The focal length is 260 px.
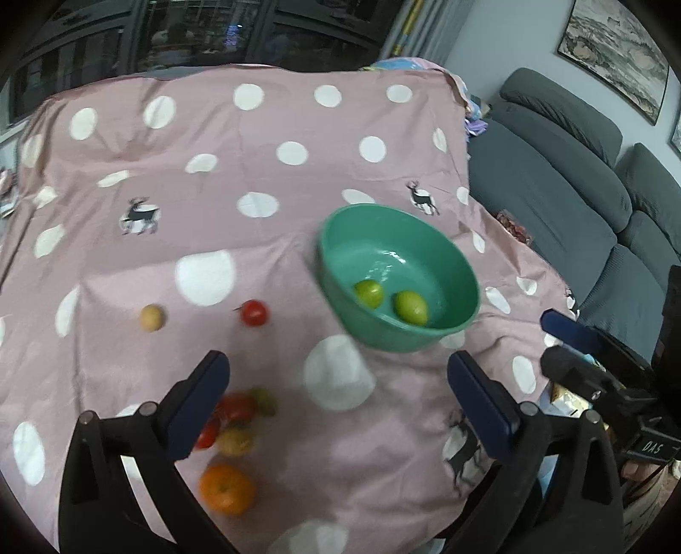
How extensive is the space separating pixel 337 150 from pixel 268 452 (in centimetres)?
59.4

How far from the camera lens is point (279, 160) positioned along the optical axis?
1.650 feet

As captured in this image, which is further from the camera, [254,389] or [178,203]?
[178,203]

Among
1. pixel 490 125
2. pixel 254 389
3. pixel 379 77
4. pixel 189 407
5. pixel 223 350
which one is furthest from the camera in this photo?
pixel 490 125

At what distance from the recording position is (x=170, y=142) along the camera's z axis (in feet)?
1.318

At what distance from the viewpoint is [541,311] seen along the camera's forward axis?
0.498 meters

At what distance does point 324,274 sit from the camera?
0.907ft

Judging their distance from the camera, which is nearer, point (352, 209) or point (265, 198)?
point (352, 209)

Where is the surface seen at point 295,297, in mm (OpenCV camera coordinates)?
(-50, 20, 278)

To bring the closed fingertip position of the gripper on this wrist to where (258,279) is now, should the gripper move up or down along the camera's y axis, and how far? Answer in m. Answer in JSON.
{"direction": "up", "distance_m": 0.034}

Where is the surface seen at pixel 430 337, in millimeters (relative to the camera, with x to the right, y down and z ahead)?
(83, 55, 233)

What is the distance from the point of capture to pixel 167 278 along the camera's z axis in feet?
0.793

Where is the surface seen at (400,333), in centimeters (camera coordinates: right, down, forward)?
(5.4, 5.0, 23.3)

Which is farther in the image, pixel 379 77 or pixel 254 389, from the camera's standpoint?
pixel 379 77

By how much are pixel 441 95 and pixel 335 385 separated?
0.750 meters

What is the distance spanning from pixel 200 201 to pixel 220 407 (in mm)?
324

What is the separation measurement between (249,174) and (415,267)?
345mm

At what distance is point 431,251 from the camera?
37.2 cm

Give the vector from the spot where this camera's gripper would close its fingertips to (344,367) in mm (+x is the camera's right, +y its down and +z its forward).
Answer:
(2, 47, 102)

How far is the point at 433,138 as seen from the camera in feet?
1.912

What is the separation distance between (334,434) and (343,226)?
0.242m

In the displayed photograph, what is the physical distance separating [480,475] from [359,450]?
0.162 meters

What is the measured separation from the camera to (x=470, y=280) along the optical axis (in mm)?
315

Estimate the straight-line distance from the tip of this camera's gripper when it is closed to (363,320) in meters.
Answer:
0.114

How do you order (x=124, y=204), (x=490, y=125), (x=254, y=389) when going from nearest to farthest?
1. (x=254, y=389)
2. (x=124, y=204)
3. (x=490, y=125)

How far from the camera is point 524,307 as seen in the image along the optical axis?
0.476 meters

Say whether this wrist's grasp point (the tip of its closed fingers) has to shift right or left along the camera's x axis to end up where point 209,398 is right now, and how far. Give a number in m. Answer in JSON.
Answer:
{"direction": "left", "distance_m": 0.050}
